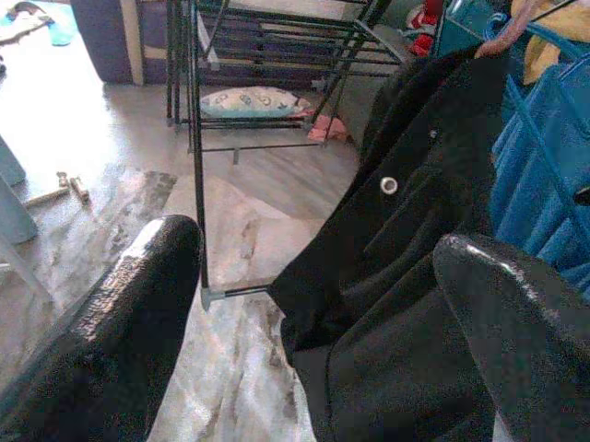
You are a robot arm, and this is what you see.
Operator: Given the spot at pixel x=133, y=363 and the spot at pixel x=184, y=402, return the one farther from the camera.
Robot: spot at pixel x=184, y=402
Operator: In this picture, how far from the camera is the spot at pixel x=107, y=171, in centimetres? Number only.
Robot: 116.3
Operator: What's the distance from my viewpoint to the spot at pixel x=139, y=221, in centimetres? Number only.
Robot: 104.7
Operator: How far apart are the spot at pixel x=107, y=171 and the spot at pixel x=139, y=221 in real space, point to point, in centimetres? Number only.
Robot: 24.5
